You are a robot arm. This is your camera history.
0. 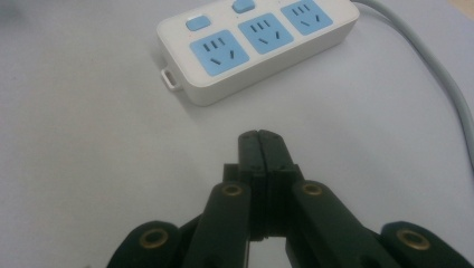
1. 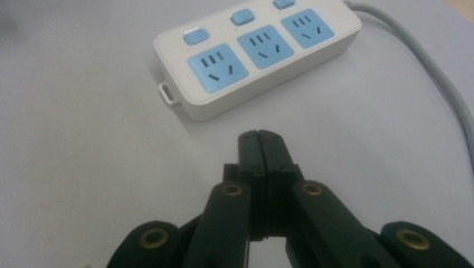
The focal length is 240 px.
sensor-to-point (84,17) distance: 218 mm
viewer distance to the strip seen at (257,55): 184 mm
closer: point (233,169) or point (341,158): Point (233,169)
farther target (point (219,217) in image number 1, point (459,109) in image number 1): Point (459,109) in image number 1
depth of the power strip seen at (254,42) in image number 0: 187 mm
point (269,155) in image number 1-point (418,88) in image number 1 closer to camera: Point (269,155) in image number 1
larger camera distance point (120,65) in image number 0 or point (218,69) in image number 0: Point (120,65) in image number 0
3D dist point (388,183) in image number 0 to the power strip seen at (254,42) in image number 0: 150 mm
